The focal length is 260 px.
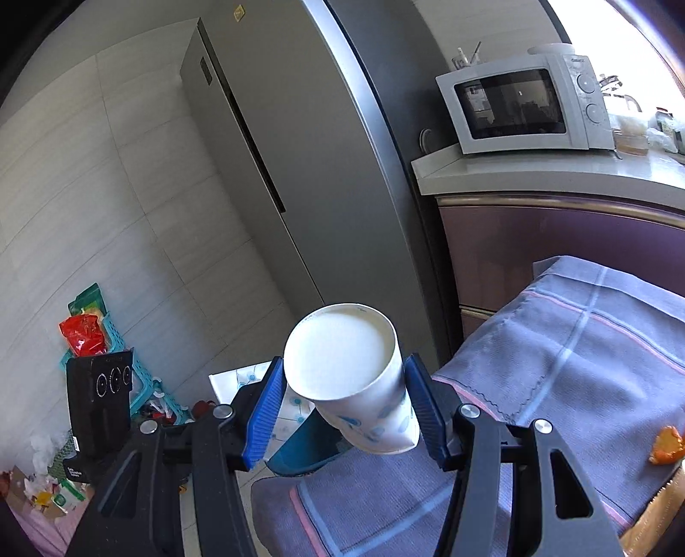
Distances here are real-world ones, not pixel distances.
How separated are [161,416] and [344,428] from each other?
3.985ft

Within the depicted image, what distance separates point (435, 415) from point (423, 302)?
2.059 feet

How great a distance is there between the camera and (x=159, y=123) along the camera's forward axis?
0.849 m

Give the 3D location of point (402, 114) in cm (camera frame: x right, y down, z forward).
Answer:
(14.2, -45.1, 52.4)

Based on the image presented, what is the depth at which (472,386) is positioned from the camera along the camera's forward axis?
19.2 cm

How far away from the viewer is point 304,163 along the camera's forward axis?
0.659 m

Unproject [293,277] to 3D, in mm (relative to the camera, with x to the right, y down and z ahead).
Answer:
(-232, -89, 1189)

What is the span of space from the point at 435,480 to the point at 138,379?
3.849 feet

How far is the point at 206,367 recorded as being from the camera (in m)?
1.248

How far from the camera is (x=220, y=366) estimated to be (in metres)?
1.296

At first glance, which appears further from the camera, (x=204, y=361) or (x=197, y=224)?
(x=204, y=361)

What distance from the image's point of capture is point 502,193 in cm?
43.8

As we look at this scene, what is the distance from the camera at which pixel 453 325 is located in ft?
2.541

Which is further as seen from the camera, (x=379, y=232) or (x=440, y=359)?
(x=440, y=359)

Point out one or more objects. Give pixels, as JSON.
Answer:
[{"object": "table", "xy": [577, 364]}]

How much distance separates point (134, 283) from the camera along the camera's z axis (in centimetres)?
95.3

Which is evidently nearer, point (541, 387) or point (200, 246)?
point (541, 387)

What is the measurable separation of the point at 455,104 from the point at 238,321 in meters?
1.355
